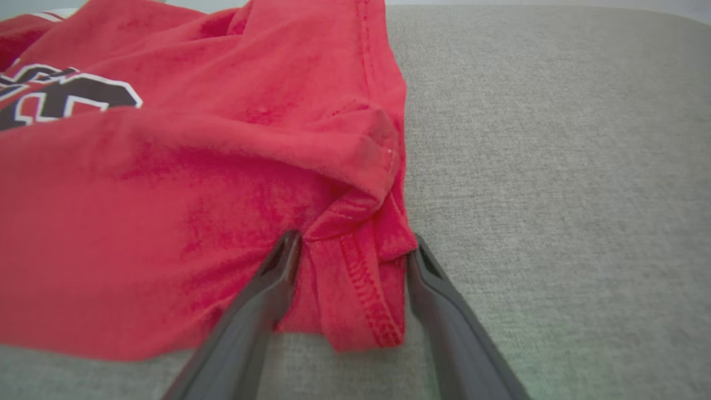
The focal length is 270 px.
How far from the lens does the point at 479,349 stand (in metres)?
0.061

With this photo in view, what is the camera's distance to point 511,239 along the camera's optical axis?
0.095 meters

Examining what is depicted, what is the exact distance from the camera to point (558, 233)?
95 millimetres

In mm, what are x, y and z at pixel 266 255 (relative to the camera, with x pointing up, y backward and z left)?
(-19, -92, 29)

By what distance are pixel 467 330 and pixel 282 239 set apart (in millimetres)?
60

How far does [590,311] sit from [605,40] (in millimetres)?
206

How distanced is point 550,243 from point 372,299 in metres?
0.066

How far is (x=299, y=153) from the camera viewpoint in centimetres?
8.8

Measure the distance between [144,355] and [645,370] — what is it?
14.3cm

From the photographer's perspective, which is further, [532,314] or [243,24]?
[243,24]

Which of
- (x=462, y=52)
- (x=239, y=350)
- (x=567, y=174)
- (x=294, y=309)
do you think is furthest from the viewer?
(x=462, y=52)

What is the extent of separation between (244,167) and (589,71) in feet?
0.645

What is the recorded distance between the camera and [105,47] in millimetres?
167

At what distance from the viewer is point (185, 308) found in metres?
0.084

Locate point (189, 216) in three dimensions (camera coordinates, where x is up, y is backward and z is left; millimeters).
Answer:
(-6, -96, 58)

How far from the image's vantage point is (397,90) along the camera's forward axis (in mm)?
118

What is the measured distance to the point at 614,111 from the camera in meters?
0.131

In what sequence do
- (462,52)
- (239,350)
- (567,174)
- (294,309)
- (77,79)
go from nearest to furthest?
(239,350) → (294,309) → (567,174) → (77,79) → (462,52)

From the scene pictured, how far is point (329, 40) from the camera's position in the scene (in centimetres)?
13.3

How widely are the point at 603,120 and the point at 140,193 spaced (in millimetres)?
203

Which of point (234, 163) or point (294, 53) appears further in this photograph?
point (294, 53)

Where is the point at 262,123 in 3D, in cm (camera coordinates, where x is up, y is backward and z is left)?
(3.2, -11.4, 3.8)

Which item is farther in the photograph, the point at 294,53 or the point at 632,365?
the point at 294,53
